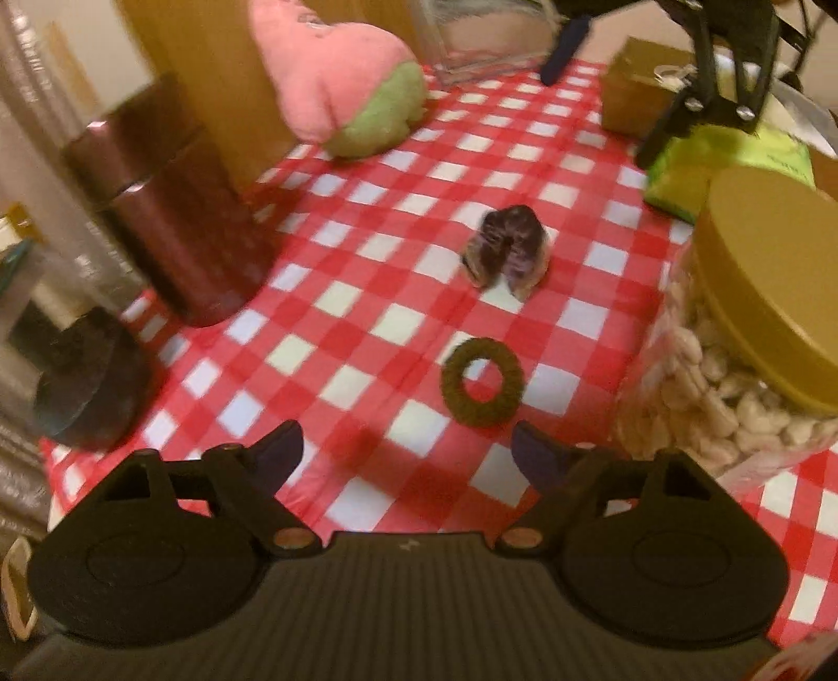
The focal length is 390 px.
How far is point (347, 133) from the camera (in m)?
0.348
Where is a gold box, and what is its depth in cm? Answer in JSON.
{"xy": [639, 89], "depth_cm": 27.3}
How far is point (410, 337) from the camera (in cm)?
25.2
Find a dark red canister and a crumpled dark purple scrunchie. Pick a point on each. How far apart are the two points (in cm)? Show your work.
Dark red canister: pixel (178, 210), depth ≈ 23.3 cm
Crumpled dark purple scrunchie: pixel (506, 253), depth ≈ 24.0 cm
Gap in the image plane ≈ 22.8 cm
Depth gap = 24.0 - 23.3 = 0.7 cm
Total distance = √(gap in the image plane² + depth gap²) = √(22.8² + 0.7²) = 22.8 cm
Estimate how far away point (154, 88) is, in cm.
18.8
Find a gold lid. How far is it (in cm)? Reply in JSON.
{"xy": [734, 325], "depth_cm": 7.9}
